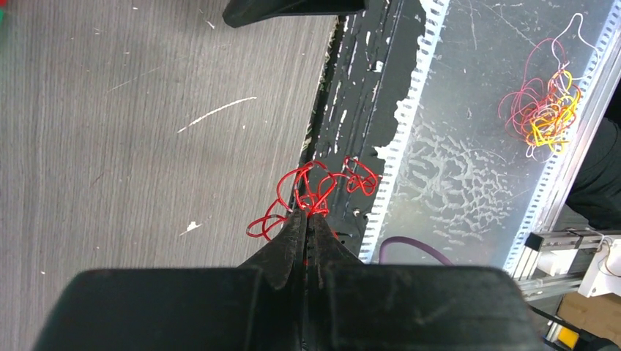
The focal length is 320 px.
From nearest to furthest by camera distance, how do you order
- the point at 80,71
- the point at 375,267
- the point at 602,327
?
the point at 375,267
the point at 80,71
the point at 602,327

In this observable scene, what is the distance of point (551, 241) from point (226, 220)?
0.635 meters

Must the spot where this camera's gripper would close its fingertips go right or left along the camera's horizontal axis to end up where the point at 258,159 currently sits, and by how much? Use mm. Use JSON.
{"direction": "left", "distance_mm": 52}

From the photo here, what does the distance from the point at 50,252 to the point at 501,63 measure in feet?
1.845

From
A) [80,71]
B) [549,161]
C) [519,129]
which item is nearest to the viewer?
[80,71]

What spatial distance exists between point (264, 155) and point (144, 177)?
0.376 feet

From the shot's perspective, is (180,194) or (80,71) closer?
(80,71)

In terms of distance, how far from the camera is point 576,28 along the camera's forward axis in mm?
479

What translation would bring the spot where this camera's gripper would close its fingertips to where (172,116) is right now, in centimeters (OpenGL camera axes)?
(-12.0, 7.2, -13.2)

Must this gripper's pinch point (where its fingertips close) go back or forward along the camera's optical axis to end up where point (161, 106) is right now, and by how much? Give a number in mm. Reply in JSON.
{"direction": "forward", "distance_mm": 125}

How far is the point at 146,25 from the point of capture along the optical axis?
0.826ft

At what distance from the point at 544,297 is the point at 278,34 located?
77.7 cm

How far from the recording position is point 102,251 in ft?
0.954

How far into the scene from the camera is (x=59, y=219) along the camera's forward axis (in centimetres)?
26.8

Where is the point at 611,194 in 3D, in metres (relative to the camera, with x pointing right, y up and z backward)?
(0.688, -0.040, -0.715)

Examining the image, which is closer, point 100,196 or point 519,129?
point 100,196

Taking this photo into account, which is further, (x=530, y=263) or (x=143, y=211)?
(x=530, y=263)

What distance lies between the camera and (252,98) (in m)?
0.307

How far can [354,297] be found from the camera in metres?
0.033

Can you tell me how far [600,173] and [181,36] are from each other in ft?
2.804

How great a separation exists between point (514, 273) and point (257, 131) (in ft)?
1.996

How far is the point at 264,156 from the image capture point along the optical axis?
0.331 metres

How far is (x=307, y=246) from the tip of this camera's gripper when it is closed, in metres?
0.051

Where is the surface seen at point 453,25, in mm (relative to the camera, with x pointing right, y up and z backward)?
(173, 184, -380)

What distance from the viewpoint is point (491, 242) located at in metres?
0.559

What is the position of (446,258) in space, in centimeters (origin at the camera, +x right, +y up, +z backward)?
(22.1, -13.2, -51.2)

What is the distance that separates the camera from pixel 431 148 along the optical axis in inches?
16.79
